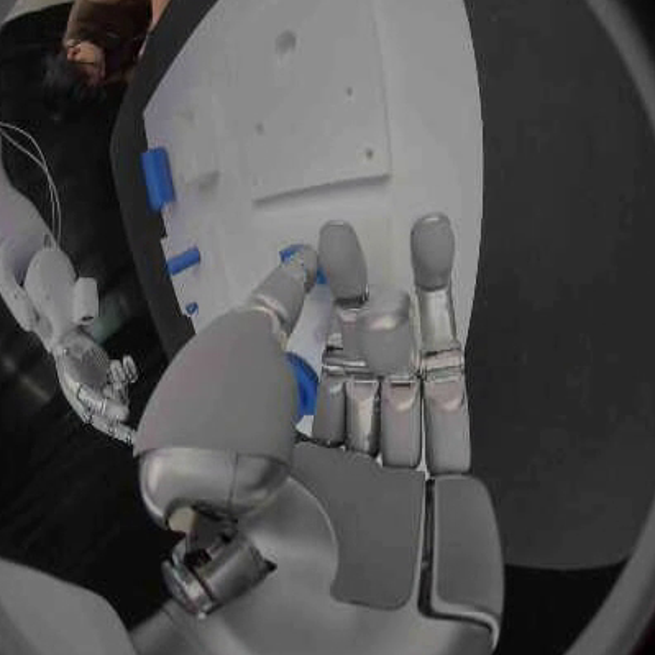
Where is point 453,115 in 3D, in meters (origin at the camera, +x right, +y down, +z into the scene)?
(0.066, -0.084, 0.081)

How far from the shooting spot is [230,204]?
176 millimetres

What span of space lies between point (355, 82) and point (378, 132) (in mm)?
26

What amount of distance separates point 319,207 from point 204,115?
0.419ft

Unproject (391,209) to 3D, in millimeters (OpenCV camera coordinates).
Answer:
(38, -54, 118)

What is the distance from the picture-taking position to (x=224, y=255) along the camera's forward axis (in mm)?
206

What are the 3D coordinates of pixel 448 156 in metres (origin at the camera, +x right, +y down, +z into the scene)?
(0.064, -0.069, 0.092)

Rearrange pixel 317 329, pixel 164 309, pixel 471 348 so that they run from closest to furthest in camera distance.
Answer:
pixel 471 348 < pixel 317 329 < pixel 164 309

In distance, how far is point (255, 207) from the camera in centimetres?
16.4

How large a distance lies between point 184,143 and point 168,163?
0.082m

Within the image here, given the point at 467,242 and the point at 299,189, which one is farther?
the point at 299,189

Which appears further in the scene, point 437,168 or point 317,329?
point 317,329

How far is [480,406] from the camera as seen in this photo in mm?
140

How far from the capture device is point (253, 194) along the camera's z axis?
0.496ft

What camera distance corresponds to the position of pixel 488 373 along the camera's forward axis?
0.128 metres

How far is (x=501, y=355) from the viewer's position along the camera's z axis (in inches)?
4.68

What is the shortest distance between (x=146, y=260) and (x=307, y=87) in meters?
0.471

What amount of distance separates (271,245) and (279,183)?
0.043 m

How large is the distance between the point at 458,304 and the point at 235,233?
0.186m

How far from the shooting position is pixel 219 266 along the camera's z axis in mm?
209

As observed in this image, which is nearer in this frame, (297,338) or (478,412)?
(478,412)

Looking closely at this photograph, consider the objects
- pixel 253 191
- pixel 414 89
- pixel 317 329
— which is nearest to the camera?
pixel 414 89

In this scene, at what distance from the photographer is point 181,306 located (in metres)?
0.293
